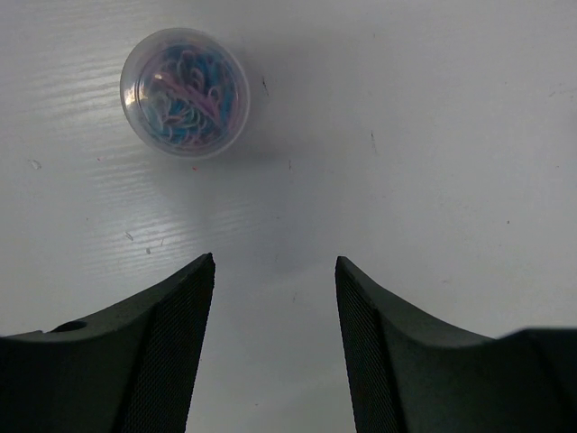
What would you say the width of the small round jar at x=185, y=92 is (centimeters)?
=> Something like 6.0 centimeters.
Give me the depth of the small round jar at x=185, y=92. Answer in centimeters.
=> It's about 16.9 centimeters away.
